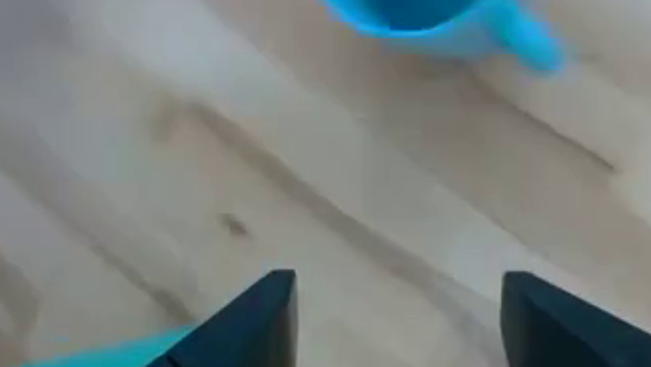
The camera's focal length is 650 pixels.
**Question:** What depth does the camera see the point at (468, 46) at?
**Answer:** 0.300 m

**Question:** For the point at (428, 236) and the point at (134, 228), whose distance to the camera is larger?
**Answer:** The point at (134, 228)

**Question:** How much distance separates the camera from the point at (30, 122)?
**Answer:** 0.447 m

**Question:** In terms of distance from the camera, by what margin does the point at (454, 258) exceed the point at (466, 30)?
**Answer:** 0.081 m

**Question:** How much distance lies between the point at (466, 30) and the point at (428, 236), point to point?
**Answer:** 0.124 m

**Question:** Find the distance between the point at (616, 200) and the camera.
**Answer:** 0.307 m

